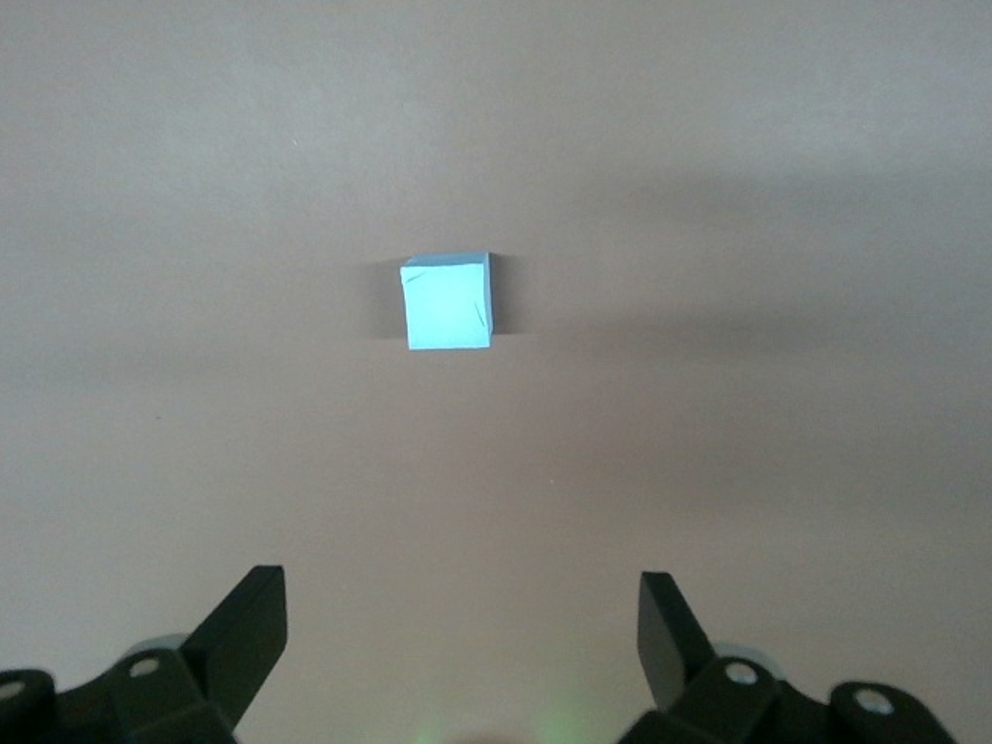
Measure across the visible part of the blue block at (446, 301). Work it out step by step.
Physical size ≈ 6.0 cm
Edges: (405, 304), (490, 299)
Apparent size = √((490 − 405)² + (304 − 299)²) = 85 px
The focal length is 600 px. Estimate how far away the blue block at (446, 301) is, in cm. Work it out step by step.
Depth = focal length × physical size / apparent size = 600 × 6.0 / 85 = 42.4 cm
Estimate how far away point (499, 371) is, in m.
0.500
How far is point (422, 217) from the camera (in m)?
0.460
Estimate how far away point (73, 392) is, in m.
0.515
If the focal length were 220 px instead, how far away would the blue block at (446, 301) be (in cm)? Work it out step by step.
Depth = focal length × physical size / apparent size = 220 × 6.0 / 85 = 15.5 cm
